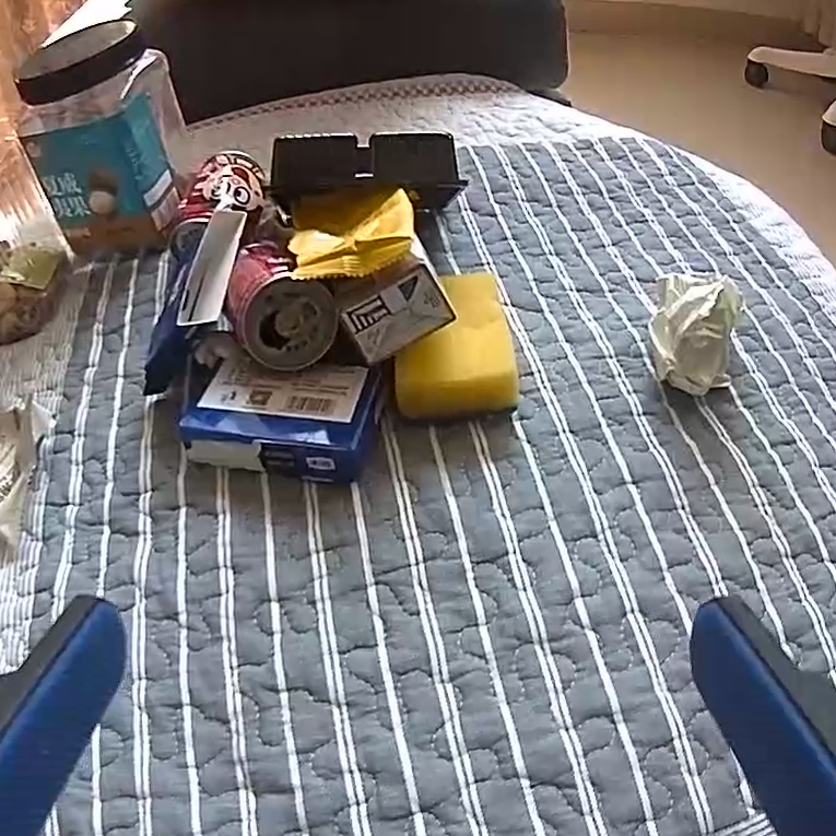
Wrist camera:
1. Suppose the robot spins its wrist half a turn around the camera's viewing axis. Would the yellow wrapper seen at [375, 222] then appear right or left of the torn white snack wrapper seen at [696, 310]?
right
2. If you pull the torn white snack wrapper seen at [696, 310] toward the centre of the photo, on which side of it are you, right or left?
left
